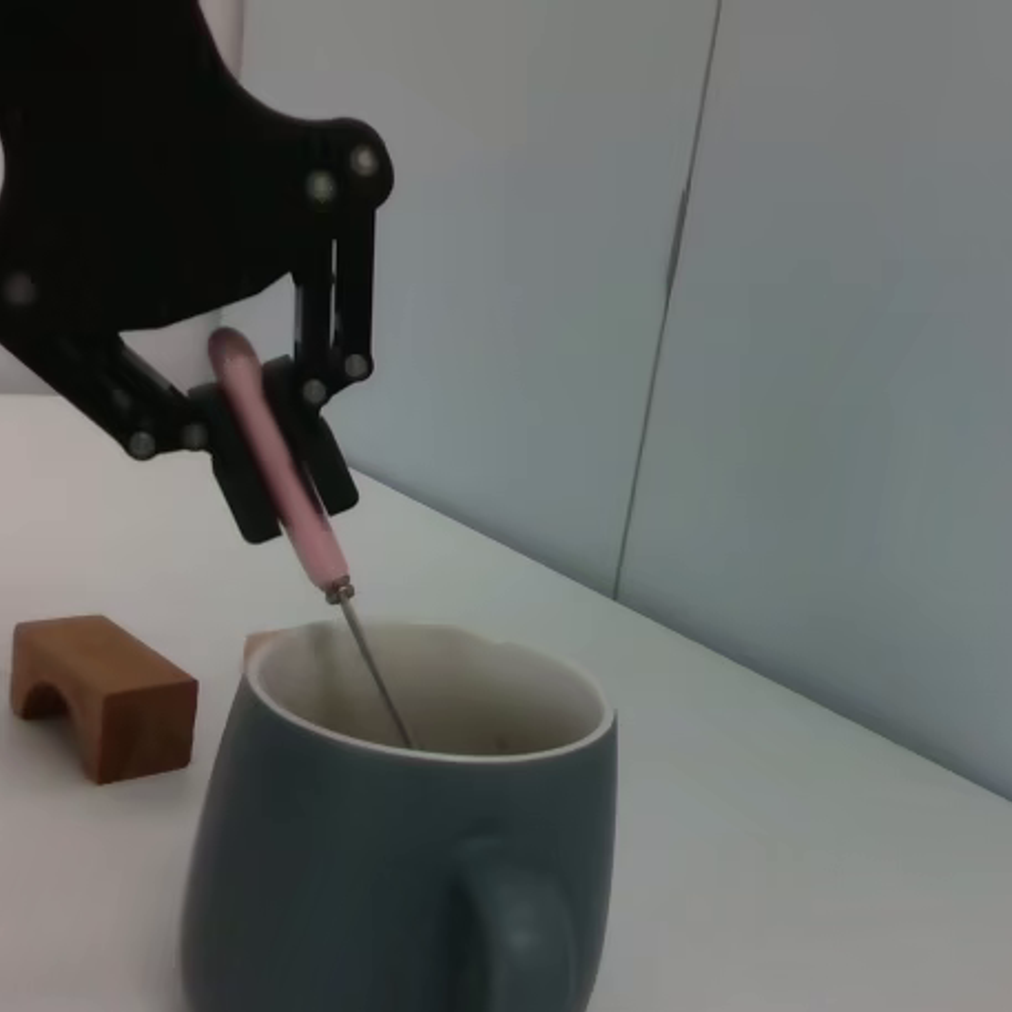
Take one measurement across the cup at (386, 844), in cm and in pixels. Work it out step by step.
Real size ~ 8.8 cm
Opposite edges: (196, 838), (612, 852)
Apparent size = sqrt((612 - 196)**2 + (852 - 838)**2) = 416 px
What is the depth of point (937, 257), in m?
0.538
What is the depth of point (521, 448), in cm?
72.4
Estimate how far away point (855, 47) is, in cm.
55.6
